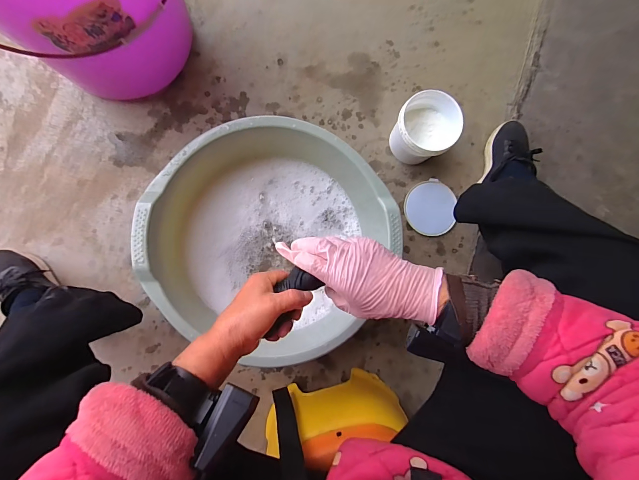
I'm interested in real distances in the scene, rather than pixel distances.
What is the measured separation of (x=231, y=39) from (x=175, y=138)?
0.27 meters

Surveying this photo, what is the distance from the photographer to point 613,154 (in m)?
0.79

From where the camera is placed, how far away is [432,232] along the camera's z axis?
0.76 m

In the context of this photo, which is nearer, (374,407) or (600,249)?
(600,249)

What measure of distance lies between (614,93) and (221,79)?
1.01m

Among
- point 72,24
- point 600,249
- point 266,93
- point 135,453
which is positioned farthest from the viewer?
point 266,93

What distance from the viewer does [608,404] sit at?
24.2 centimetres

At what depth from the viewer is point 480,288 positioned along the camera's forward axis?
0.31 m

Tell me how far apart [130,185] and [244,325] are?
54.6cm

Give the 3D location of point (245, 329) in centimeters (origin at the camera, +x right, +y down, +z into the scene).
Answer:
(-7.4, 8.9, 31.1)

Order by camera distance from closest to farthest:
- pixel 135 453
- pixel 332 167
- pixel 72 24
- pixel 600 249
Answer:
pixel 135 453 → pixel 600 249 → pixel 72 24 → pixel 332 167

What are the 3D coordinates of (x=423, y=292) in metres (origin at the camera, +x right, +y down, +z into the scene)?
(0.108, 0.055, 0.324)

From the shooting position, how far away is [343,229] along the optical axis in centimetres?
65.2

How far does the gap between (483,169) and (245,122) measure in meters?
0.57

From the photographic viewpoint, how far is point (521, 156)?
659mm

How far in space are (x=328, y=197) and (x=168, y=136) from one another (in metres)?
0.39

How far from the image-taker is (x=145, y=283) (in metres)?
0.48

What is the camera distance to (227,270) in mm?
610

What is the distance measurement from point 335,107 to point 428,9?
0.36 m

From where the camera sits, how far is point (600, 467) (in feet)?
0.75

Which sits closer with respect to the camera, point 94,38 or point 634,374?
point 634,374

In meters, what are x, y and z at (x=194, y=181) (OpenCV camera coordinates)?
(-0.225, -0.106, 0.563)
